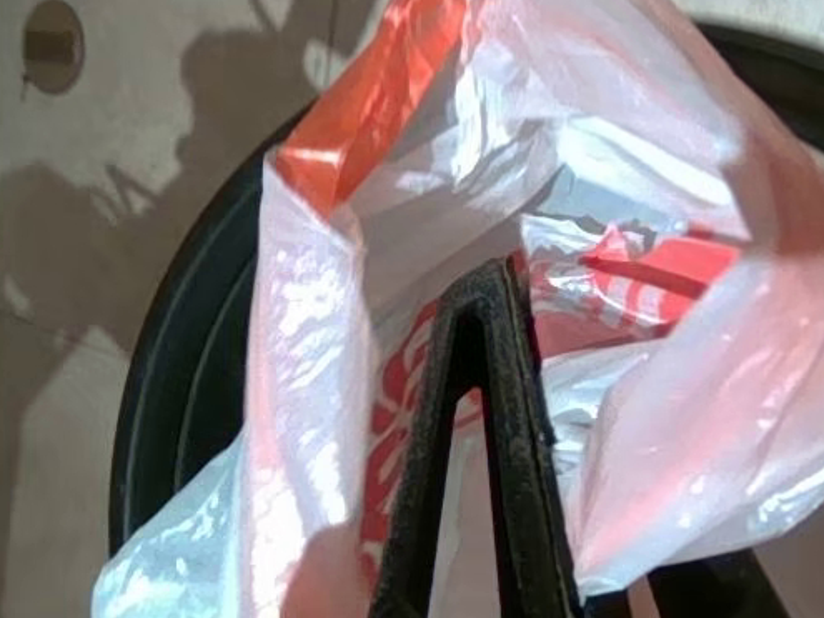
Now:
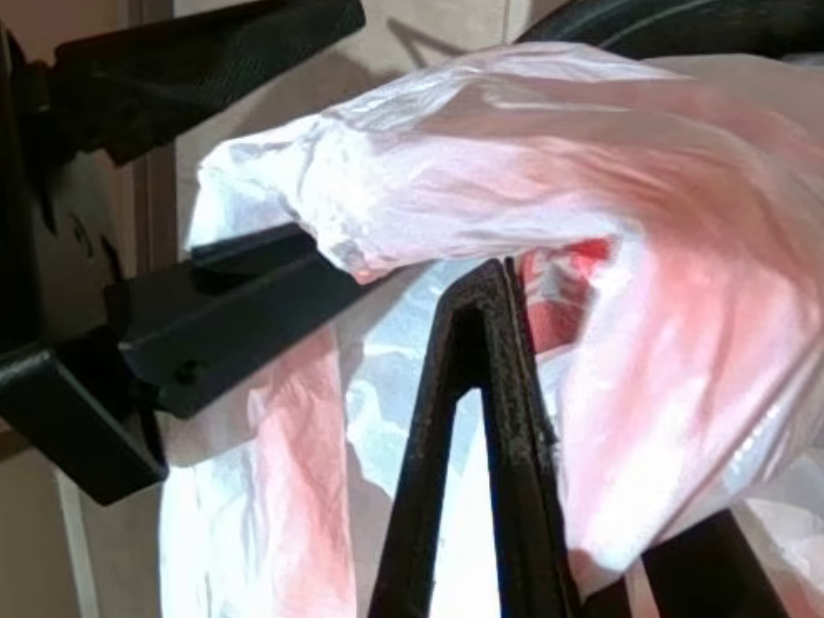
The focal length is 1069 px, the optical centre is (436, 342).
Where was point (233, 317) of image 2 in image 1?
moved
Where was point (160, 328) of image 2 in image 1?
moved
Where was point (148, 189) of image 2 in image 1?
out of view
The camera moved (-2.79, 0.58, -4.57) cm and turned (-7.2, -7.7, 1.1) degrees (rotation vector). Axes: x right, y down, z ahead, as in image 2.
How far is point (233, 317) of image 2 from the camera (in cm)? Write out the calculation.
Match in image 1: it moved, so can't triangulate
Estimated depth ≈ 22.0 cm
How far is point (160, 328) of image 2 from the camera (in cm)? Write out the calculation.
Match in image 1: it moved, so can't triangulate
Estimated depth ≈ 21.7 cm
